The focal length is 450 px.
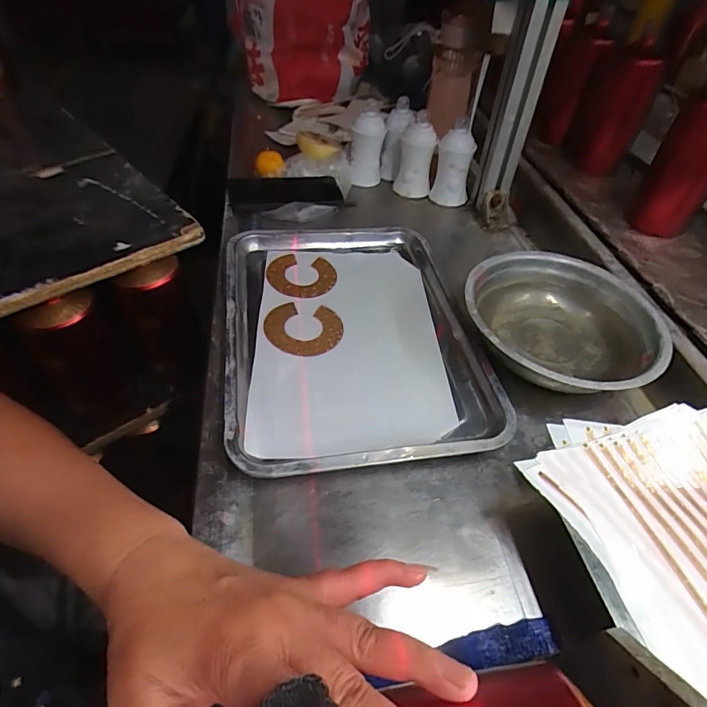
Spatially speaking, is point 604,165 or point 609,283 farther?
point 604,165

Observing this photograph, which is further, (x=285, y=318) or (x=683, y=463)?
(x=285, y=318)

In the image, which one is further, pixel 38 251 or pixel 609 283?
pixel 609 283

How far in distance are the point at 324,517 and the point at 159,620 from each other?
0.166 meters

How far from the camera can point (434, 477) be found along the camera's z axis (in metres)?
0.383

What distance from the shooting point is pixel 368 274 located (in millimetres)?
572

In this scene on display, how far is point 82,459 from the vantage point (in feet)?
0.952

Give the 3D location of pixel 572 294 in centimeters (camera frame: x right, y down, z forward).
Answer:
(26.3, -7.1, 53.6)

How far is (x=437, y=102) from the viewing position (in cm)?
69.0

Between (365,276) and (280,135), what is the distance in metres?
0.472

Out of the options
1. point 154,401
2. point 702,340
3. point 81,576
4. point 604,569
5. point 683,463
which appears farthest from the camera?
point 154,401

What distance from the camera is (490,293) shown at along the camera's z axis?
52.3 centimetres

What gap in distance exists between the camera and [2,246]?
0.434 meters

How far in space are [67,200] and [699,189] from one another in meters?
0.789

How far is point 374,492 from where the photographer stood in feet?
1.212

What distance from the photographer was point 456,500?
37.0cm

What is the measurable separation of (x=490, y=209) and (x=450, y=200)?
0.065m

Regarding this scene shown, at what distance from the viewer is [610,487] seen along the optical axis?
32.4 cm

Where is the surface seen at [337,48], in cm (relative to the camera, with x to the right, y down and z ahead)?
(-3.4, -65.0, 95.5)

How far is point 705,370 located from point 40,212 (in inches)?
27.92

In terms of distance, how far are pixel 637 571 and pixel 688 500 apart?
80mm

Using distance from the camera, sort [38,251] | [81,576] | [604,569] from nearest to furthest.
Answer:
[81,576]
[604,569]
[38,251]

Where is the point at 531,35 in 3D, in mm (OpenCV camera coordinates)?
(209, -373, 525)
